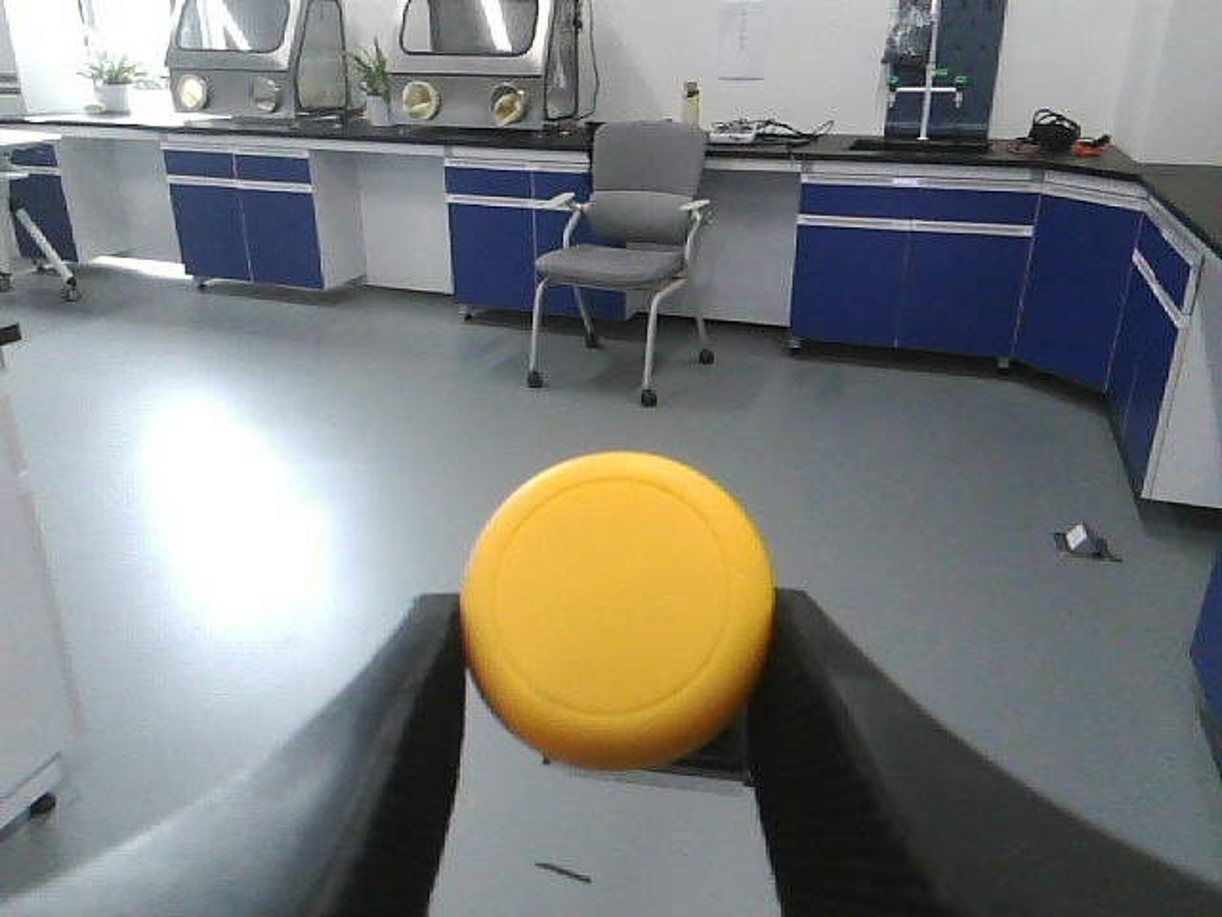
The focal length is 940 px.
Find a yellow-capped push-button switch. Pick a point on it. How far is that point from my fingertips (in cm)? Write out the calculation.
Where the fingertips would meet: at (610, 662), depth ≈ 12.0 cm
Yellow-capped push-button switch: at (617, 587), depth ≈ 11.3 cm
Ahead = object depth - fingertip depth = 11.3 - 12.0 = -0.7 cm
Right of the fingertips ≈ 0.1 cm
Down from the fingertips ≈ -1.1 cm
Distance = √(ahead² + right² + down²) = √((-0.7)² + 0.1² + (-1.1)²) = 1.3 cm
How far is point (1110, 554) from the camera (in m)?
2.259
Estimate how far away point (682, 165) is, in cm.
341.4
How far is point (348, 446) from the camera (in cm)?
286.8
